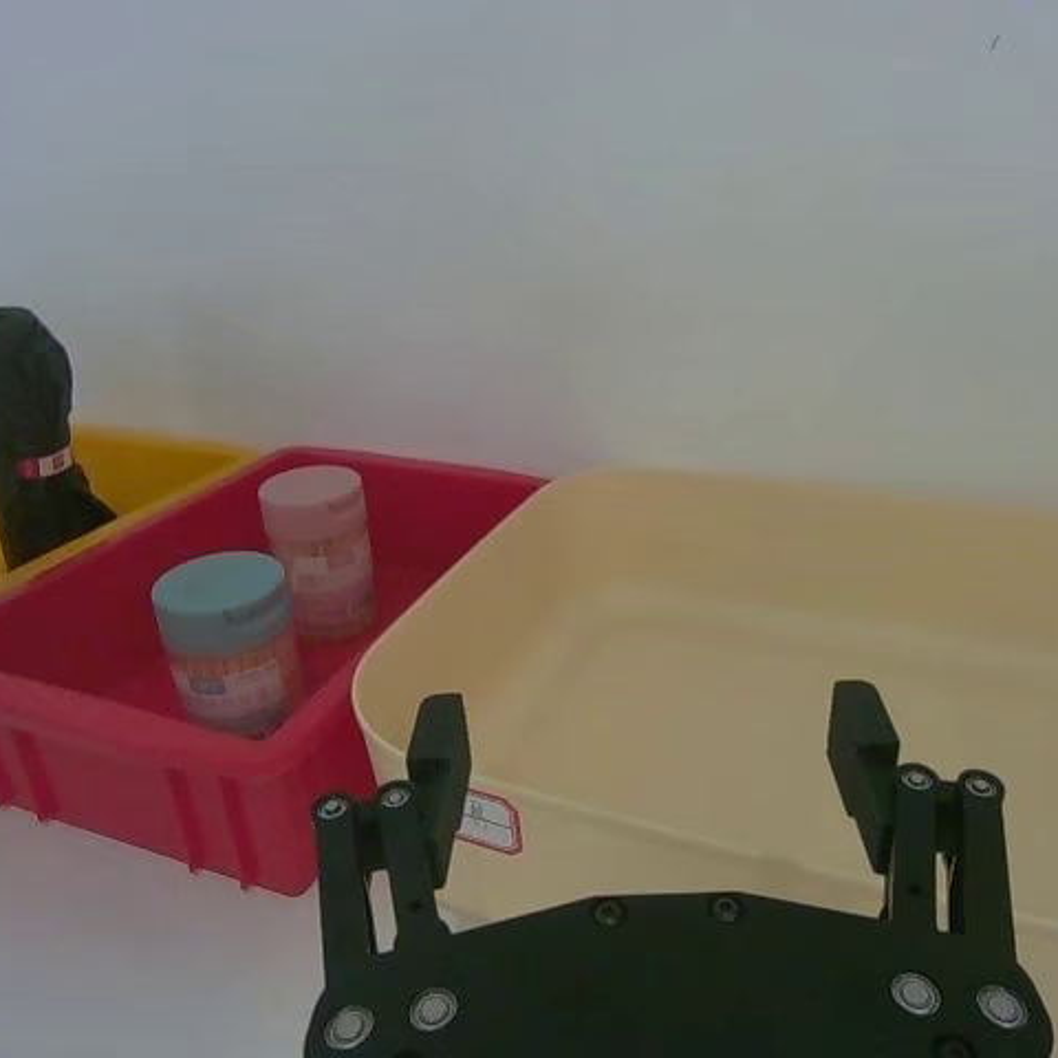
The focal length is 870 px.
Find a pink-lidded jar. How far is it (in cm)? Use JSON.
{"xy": [314, 505], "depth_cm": 41.2}
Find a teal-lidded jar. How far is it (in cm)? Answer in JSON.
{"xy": [221, 605], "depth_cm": 32.5}
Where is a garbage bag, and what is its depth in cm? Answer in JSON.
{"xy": [5, 364], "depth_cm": 40.3}
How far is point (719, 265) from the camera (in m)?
0.420
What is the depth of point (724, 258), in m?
0.418
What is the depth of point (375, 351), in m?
0.491
